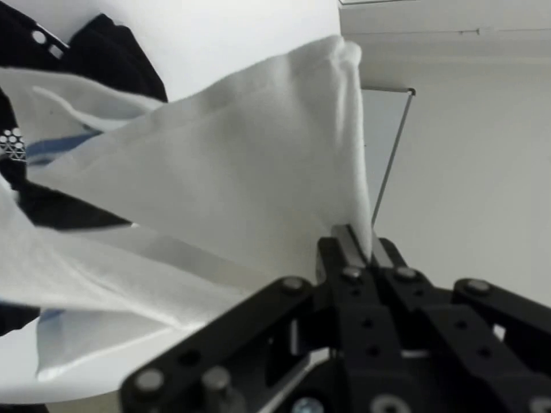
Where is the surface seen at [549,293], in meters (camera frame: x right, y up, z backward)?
(0.820, -0.262, -1.261)

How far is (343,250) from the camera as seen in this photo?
14.9cm

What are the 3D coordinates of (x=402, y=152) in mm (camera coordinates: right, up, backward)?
(475, 202, -1582)

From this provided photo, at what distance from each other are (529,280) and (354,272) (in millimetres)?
1404

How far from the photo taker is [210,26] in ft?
2.156

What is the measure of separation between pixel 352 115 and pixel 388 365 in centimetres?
10.0

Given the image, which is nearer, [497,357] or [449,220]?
[497,357]

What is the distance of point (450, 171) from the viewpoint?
147.9cm

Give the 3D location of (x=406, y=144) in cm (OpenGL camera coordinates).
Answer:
(49.1, 23.4, -158.0)

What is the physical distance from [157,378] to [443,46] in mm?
1664

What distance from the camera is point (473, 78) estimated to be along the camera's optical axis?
4.839 feet

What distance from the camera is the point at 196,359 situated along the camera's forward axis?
9.1 cm

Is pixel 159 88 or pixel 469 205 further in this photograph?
pixel 469 205

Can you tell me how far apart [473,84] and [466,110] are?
0.094 metres

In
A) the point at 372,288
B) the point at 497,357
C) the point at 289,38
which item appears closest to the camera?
the point at 497,357

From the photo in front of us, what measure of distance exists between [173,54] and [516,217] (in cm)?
119.4

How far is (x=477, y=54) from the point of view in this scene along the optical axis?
4.812ft

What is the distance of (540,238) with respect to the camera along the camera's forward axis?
1.293 m

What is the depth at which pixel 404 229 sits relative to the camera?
1.533 metres

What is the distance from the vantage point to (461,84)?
149.5cm

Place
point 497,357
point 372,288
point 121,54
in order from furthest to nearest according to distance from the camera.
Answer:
point 121,54 > point 372,288 > point 497,357

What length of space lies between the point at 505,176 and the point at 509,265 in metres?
0.291

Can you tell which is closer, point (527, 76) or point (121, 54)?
point (121, 54)
